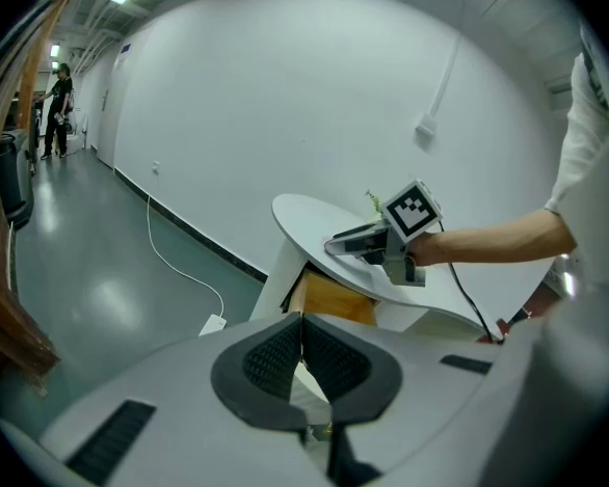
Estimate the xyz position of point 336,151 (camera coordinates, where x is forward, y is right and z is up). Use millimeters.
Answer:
(718, 164, 472)

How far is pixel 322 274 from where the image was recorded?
1.487 feet

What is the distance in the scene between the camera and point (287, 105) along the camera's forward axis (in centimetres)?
66.7

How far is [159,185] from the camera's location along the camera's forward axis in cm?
108.4

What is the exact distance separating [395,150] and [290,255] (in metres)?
0.736

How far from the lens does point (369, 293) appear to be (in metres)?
0.256

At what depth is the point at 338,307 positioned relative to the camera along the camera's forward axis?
1.584ft

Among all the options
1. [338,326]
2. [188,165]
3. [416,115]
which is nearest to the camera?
[338,326]

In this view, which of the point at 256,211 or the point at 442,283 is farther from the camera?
the point at 256,211

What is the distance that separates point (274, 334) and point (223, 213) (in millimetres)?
1123

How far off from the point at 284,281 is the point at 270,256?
620 mm

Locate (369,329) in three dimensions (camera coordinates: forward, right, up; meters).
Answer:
(0.076, 0.035, -0.047)

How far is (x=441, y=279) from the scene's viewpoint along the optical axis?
541 millimetres

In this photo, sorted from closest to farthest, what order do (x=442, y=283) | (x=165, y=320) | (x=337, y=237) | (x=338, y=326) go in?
(x=338, y=326) < (x=337, y=237) < (x=442, y=283) < (x=165, y=320)

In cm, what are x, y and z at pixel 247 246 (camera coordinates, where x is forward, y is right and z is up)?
(107.7, -40.2, -2.4)

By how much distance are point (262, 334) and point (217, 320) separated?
0.915 metres

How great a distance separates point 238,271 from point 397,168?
125.2 cm

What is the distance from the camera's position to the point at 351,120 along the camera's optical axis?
64.0cm

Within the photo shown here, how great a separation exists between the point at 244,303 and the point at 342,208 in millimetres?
859

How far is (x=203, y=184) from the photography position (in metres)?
0.968

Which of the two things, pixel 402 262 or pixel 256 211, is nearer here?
pixel 402 262

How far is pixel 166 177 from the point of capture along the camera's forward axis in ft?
3.375

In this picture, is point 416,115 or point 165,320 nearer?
point 416,115
